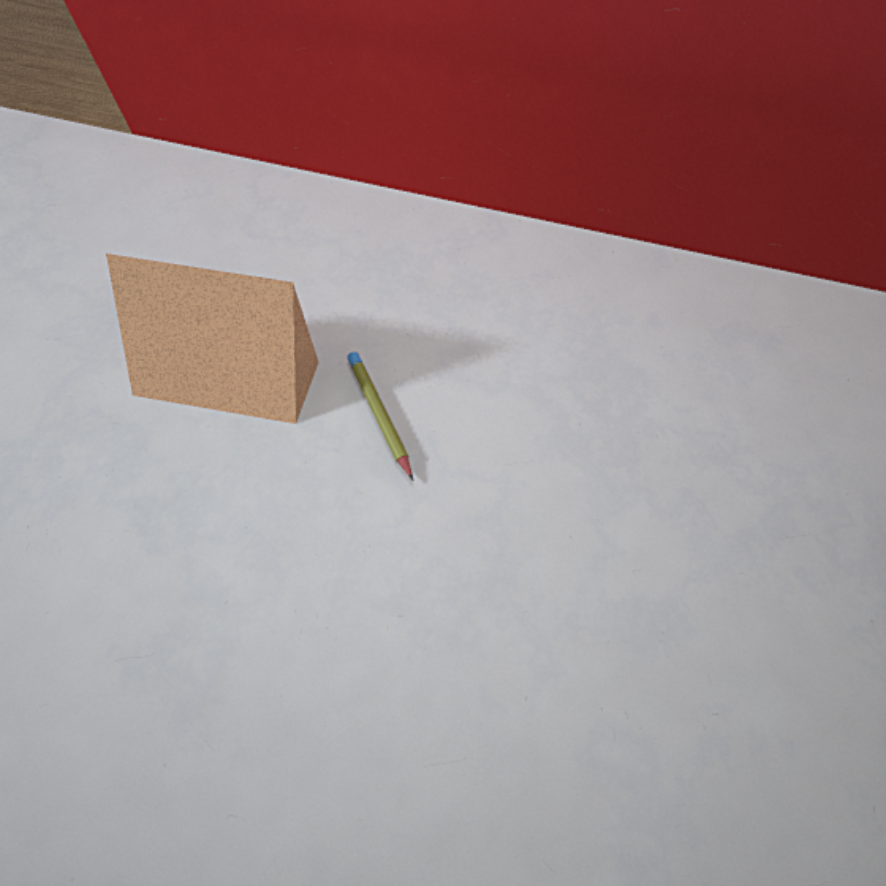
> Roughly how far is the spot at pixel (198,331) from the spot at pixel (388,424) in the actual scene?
15 centimeters.
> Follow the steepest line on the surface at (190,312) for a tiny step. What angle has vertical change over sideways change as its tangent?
56 deg.
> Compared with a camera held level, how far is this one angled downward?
62 deg.
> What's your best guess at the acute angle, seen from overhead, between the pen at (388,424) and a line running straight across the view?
65 deg.
